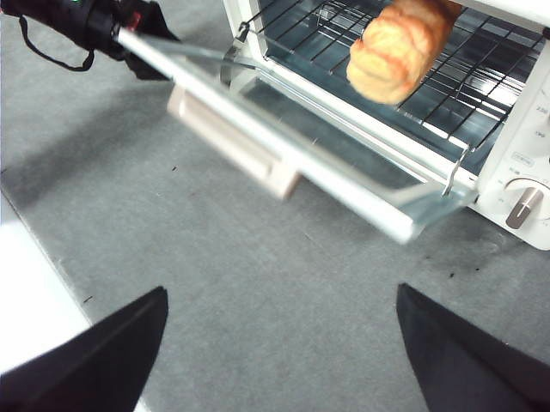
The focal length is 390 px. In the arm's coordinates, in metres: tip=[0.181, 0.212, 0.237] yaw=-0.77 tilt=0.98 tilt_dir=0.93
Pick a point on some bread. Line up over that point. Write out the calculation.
Bread: pixel (401, 42)
Where the gripper would land: (332, 399)
Gap right in the image ≈ 0.077 m
Gap up in the image ≈ 0.225 m
Image right, in the arm's axes = (cos(yaw), sin(yaw)) = (cos(-0.77), sin(-0.77)) = (0.718, -0.696)
Image up, in the arm's axes = (-sin(yaw), cos(yaw)) = (0.696, 0.718)
Move = gap right × image right + gap up × image up = 0.077 × (0.718, -0.696) + 0.225 × (0.696, 0.718) = (0.212, 0.108) m
New position = tip + move = (0.181, 0.212) + (0.212, 0.108) = (0.393, 0.320) m
Distance to move = √(0.212² + 0.108²) = 0.238 m
Lined up already (within 0.02 m)? 0.238 ≥ 0.02, so no
